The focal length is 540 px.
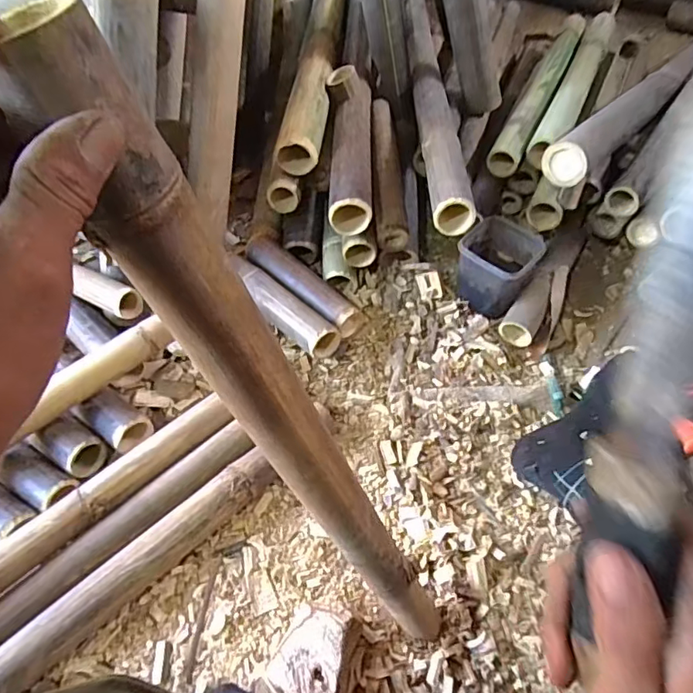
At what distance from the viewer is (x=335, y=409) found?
0.798 metres

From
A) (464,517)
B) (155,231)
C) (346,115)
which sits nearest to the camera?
(155,231)

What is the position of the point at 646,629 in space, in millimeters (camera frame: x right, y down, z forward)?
(121, 114, 216)

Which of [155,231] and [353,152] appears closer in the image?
[155,231]

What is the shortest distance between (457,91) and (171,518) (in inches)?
38.32

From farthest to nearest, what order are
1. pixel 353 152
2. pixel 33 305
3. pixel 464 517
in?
pixel 353 152, pixel 464 517, pixel 33 305

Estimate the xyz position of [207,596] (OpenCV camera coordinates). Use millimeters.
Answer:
(-168, 302, 650)

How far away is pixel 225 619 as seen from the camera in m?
0.634

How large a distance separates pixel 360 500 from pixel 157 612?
379 mm

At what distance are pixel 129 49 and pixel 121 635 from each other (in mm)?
740

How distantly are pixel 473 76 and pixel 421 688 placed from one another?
3.362ft

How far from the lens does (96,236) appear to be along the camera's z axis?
0.231 m

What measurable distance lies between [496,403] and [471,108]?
2.103 feet

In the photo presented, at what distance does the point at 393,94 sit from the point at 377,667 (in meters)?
0.990

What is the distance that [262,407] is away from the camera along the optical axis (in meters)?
0.315

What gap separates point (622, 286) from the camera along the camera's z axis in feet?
3.117

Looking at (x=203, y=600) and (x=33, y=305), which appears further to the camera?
(x=203, y=600)

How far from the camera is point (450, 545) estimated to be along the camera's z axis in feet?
2.180

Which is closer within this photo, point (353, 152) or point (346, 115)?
point (353, 152)

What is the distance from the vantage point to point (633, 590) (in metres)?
0.219

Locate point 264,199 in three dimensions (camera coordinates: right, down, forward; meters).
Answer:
(-0.149, -0.269, 0.981)

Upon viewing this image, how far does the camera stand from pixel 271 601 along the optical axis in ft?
2.121

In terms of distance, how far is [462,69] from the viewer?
3.438 ft
